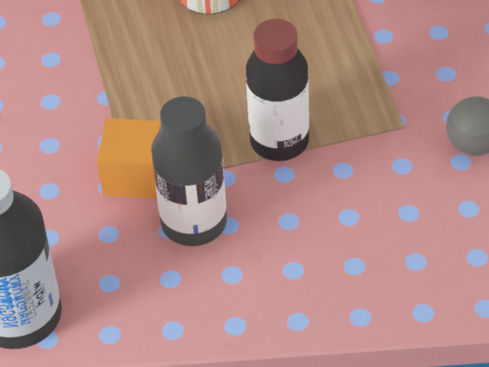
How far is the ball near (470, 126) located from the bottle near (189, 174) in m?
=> My estimate is 0.21 meters.
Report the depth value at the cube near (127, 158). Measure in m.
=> Estimated at 1.26 meters.
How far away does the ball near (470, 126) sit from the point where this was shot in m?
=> I'd say 1.27 meters.
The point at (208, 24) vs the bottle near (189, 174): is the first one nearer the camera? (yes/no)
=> no
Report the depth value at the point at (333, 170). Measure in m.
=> 1.29 meters or so.
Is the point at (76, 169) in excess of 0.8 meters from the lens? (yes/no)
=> yes
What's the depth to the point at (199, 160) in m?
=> 1.19 meters, roughly.
